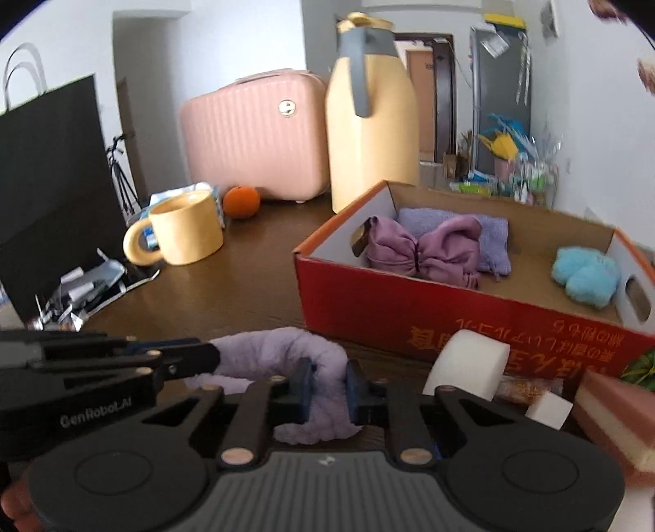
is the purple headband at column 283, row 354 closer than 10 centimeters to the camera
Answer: No.
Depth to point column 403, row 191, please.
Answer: ~37.3 centimeters.
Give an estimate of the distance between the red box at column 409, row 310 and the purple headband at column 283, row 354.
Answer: ~8.7 centimeters.
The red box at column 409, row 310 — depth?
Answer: ~19.5 centimeters.
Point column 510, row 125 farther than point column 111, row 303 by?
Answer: ~151.8 centimeters.
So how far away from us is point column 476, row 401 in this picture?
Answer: ~8.4 centimeters.
